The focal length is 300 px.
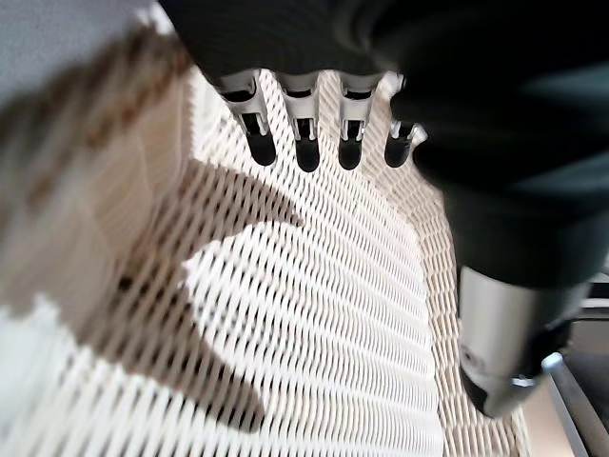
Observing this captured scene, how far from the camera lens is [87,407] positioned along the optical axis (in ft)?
0.318

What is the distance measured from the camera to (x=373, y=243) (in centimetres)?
26.5

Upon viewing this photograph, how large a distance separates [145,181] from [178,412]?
0.090 meters

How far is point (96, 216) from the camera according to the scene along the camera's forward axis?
0.097m

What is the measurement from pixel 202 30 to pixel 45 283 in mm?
82

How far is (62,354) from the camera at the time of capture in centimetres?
9.7

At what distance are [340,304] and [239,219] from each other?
92 millimetres

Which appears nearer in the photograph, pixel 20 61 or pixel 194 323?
pixel 20 61

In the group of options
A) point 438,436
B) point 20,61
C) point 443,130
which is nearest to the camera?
point 443,130

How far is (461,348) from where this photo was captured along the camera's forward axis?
83mm

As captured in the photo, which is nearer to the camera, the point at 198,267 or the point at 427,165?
the point at 427,165

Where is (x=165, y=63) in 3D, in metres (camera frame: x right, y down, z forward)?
(-0.056, -0.069, 0.114)

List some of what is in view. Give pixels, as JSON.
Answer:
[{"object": "wicker", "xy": [314, 324]}]

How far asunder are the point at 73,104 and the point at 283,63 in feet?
0.212

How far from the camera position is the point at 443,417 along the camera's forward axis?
0.248 metres

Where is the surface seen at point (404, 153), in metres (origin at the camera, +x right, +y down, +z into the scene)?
(0.048, -0.047, 0.152)

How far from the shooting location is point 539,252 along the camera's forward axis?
56 mm

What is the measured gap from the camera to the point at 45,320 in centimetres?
9.2
